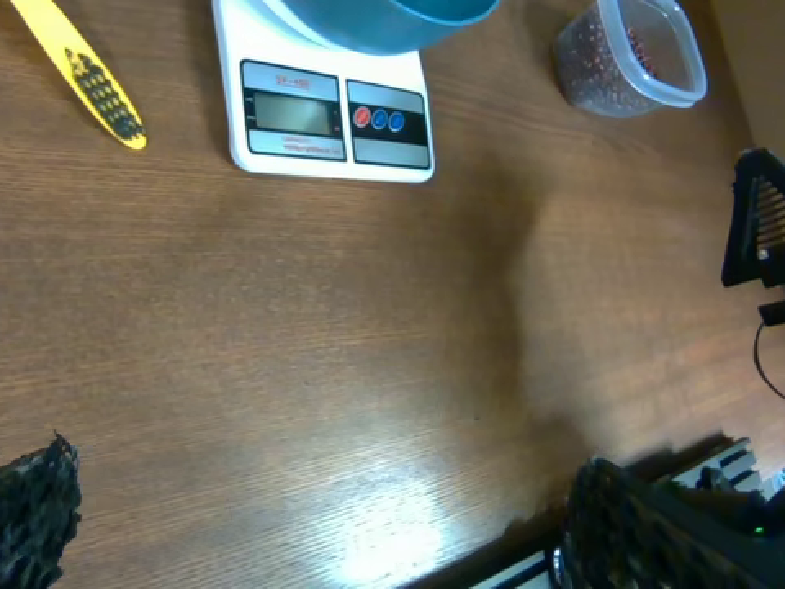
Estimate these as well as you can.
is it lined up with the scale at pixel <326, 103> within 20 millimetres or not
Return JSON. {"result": false}
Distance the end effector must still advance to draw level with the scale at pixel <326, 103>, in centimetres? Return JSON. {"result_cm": 27.8}
